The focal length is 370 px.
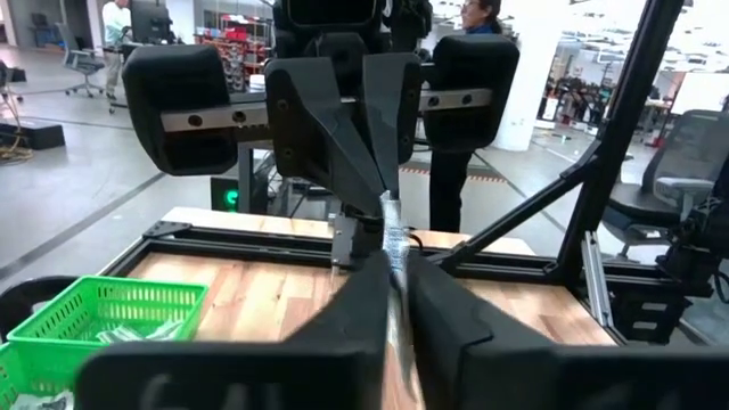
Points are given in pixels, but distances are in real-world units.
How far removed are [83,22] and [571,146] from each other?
6414 mm

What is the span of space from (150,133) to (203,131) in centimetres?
2.3

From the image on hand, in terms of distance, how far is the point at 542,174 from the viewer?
434.9cm

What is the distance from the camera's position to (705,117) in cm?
225.6

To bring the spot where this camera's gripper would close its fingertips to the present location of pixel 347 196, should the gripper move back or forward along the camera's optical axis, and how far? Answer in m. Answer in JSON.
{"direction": "forward", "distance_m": 0.047}

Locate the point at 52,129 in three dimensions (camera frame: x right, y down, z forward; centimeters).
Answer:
(-321.6, -81.5, 374.1)

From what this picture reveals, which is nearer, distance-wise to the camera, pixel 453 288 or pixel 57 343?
pixel 453 288

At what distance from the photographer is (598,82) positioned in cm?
456.4

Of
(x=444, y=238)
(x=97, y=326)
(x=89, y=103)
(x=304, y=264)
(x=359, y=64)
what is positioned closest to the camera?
(x=359, y=64)

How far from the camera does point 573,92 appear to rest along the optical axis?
4.698 meters

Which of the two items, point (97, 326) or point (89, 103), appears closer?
point (97, 326)

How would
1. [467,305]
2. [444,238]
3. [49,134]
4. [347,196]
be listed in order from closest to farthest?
[467,305] < [347,196] < [444,238] < [49,134]

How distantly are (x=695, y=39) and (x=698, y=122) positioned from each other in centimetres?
213.4

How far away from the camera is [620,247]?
2370 mm

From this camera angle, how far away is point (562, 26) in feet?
14.709

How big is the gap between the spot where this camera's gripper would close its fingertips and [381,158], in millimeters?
53

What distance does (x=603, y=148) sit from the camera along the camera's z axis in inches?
23.14

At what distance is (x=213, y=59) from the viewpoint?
0.534 ft

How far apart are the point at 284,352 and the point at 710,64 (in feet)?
16.539

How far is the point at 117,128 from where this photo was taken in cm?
447.7

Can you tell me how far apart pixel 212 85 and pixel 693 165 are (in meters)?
2.994

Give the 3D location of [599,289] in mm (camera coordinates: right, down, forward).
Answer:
(387, 135, 609)

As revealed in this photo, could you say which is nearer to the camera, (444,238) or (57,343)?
(57,343)

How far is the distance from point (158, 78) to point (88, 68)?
596.3 cm

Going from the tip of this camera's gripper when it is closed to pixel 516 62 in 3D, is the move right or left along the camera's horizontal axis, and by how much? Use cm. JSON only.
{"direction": "right", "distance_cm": 7.0}

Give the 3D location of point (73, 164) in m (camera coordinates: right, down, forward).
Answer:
(-2.767, -0.417, 3.444)

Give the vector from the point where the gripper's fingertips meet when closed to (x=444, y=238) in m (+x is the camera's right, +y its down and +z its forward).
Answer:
(0.158, 0.045, 0.690)
